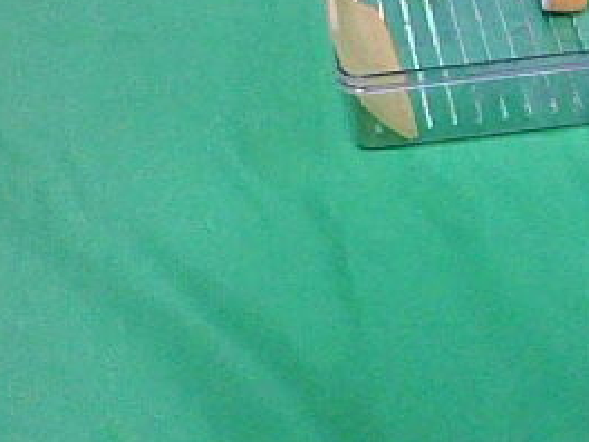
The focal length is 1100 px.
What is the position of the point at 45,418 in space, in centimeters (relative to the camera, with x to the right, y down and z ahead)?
(-8.6, 6.8, 40.2)

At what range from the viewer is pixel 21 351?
41.8cm

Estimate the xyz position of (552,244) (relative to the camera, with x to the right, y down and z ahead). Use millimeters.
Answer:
(101, 9, 428)

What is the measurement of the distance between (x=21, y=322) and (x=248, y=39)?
164 mm

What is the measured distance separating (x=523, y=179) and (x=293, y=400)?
133 mm

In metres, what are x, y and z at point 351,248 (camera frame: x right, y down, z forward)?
(0.022, 0.011, 0.433)

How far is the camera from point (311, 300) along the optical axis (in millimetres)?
421

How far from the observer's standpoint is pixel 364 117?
445mm

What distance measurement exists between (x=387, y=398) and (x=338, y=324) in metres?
0.035

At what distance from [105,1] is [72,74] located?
1.88 inches

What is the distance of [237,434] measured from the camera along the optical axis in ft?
1.287

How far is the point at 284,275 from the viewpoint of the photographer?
1.407 ft

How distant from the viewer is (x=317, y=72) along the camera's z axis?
0.489 metres

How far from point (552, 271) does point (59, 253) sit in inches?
7.54

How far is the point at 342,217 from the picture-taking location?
442 mm

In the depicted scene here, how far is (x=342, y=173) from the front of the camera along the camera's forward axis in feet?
1.493

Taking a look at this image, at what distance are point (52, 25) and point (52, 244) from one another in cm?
12.3

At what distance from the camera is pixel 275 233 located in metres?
0.440
